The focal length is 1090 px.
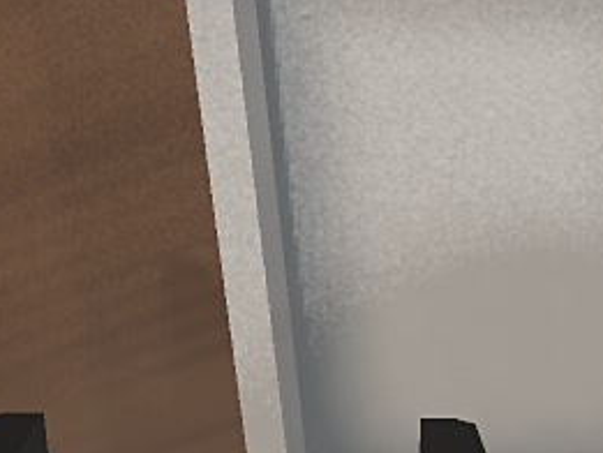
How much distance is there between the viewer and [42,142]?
146 millimetres

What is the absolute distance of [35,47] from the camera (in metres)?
0.141

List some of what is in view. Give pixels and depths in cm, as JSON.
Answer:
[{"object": "tray", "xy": [590, 234], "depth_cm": 14.2}]

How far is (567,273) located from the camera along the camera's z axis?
145 mm

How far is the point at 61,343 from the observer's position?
15.8 cm
